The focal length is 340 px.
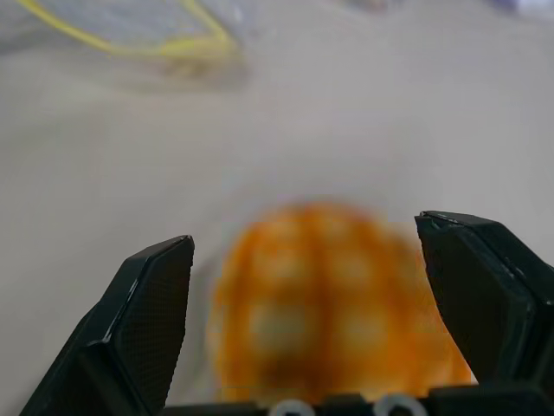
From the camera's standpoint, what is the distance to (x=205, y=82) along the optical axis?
0.237 metres

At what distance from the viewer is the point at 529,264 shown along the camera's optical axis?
0.208 ft

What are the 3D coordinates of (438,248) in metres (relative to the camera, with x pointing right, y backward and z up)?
(0.042, -0.087, -0.010)

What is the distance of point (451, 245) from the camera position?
0.079 m

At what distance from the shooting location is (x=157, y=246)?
89 millimetres

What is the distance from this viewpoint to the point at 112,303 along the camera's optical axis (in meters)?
0.066

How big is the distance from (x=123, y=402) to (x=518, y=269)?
77mm

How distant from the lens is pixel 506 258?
0.065 metres

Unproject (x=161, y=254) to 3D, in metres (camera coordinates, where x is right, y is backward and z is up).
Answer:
(-0.027, -0.082, -0.011)

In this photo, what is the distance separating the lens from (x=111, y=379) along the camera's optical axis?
0.061 m

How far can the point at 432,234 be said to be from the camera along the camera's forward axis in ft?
0.297

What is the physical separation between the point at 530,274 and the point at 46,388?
8.5 cm

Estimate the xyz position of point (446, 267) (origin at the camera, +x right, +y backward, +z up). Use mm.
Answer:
(42, -83, -15)

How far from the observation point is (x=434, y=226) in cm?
8.9
